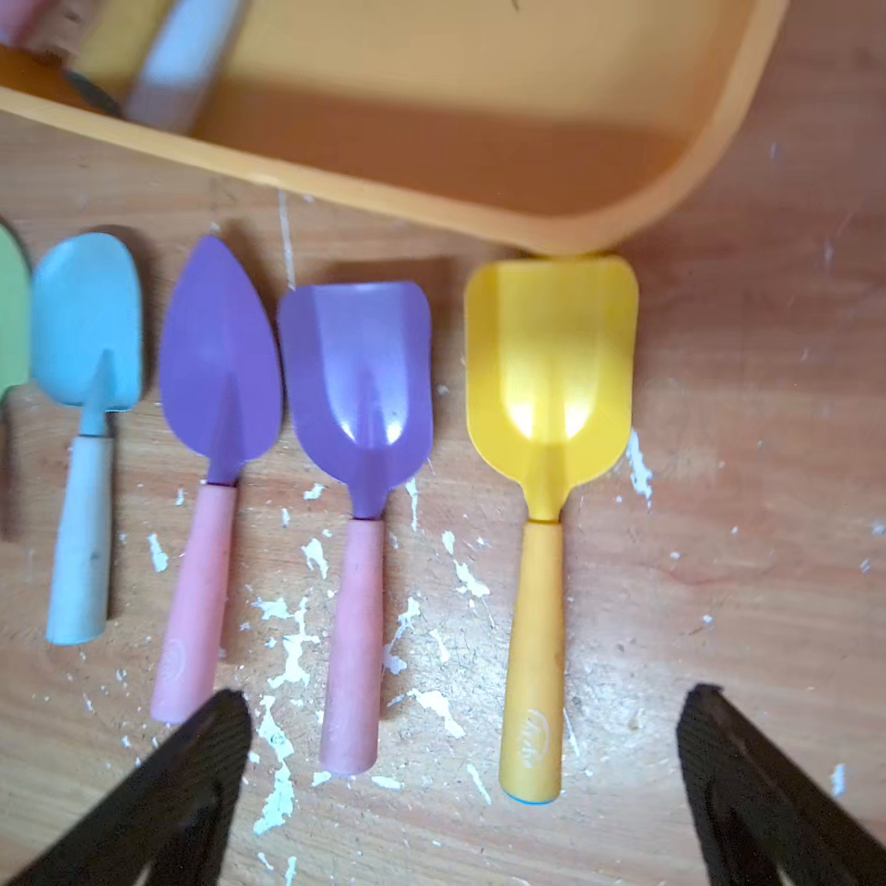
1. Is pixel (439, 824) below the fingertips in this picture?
Yes.
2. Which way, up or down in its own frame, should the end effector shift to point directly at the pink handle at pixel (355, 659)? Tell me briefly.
Go down.
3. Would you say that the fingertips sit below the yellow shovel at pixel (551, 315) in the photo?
Yes.
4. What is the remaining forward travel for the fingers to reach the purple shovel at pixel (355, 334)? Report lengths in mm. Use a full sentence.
The approach-axis offset between the TCP and the purple shovel at pixel (355, 334) is 153 millimetres.
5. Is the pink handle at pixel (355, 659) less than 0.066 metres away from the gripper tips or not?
no
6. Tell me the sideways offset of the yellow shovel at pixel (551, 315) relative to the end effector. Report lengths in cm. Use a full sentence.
Seen from the wrist camera, the yellow shovel at pixel (551, 315) is offset from the fingertips by 3.4 centimetres right.
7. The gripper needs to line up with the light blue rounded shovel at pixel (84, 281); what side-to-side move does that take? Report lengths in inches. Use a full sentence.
The arm's lateral step to align the jaws with the light blue rounded shovel at pixel (84, 281) is 8.2 inches left.
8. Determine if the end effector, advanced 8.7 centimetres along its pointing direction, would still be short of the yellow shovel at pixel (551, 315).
yes
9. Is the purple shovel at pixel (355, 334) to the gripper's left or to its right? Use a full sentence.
From the hand's current position, the purple shovel at pixel (355, 334) is to the left.
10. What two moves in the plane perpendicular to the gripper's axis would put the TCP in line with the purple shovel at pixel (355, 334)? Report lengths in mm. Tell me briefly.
It's 51 millimetres left and 26 millimetres up.
